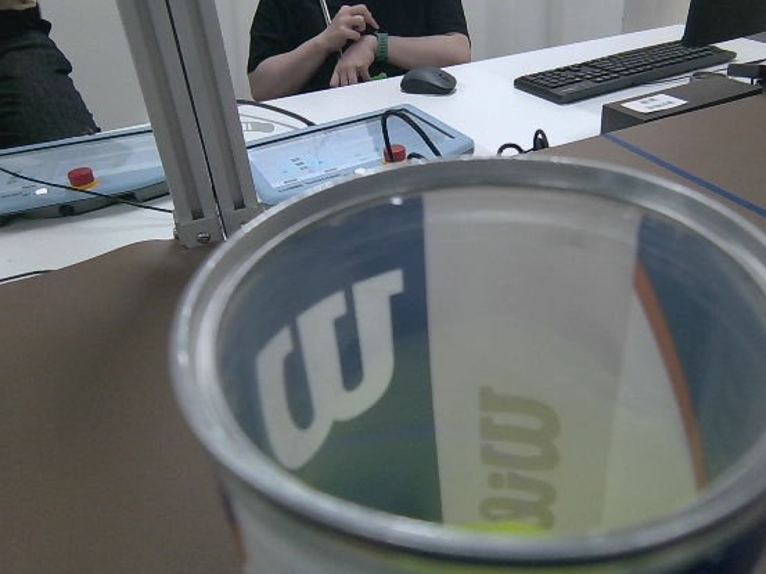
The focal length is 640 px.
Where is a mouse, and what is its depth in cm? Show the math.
Pixel: (423, 79)
Endpoints: (402, 79), (456, 82)
Span in the image = √((456 − 402)² + (82 − 79)²) = 54 px
Real span ≈ 10.1 cm
Depth = focal length × real span / span in the image = 640 × 10.1 / 54 = 119.7 cm
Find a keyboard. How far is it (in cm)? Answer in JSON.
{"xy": [614, 72], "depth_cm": 118.2}
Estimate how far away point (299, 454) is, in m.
0.15
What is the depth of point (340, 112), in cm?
110.1
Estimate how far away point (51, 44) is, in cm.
133.4
